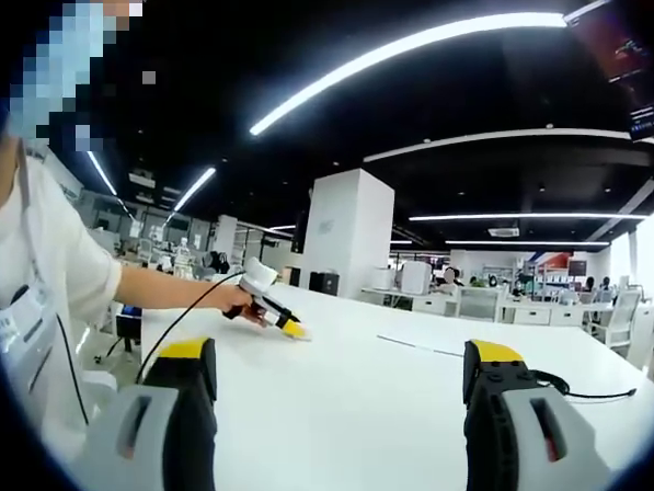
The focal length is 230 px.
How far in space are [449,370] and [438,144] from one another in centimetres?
292.7

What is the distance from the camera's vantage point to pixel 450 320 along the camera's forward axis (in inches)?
35.23

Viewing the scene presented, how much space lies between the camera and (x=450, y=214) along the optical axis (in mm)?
4775

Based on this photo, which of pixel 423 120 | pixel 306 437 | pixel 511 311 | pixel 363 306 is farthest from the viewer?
pixel 423 120

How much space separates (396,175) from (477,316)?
2838 millimetres

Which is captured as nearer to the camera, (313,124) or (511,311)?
(511,311)

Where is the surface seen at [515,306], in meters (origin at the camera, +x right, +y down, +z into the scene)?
(1.824, 0.603, 1.646)

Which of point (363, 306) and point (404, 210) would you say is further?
point (404, 210)

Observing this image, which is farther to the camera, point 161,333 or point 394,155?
point 394,155

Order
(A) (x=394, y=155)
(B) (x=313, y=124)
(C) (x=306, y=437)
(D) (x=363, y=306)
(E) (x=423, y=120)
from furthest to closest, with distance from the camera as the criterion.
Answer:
(A) (x=394, y=155), (B) (x=313, y=124), (E) (x=423, y=120), (D) (x=363, y=306), (C) (x=306, y=437)

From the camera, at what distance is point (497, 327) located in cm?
73.2

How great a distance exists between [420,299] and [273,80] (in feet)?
9.843

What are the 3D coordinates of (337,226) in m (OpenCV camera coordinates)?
(0.170, -0.296, 3.578)

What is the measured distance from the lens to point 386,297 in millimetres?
3629

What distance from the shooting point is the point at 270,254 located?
578.3 centimetres

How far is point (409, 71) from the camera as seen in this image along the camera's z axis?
171.4cm

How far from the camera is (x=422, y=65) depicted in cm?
158.6

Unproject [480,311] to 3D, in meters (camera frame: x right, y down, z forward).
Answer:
(1.411, 0.622, 1.742)

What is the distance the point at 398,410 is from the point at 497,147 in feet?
11.256

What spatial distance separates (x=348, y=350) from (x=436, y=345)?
0.808 feet

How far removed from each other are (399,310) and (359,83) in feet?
7.409

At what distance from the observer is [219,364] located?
29.5 cm

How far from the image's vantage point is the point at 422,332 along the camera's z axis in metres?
0.673
